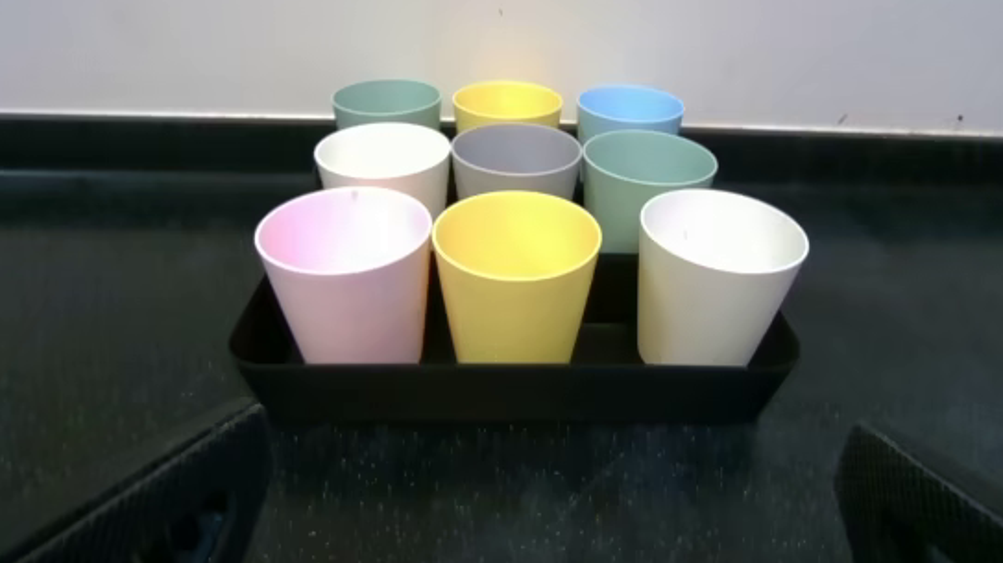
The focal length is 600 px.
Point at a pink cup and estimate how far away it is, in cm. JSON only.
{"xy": [346, 274], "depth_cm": 22.9}
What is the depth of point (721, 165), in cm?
48.8
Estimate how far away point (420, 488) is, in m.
0.25
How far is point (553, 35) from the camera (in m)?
0.44
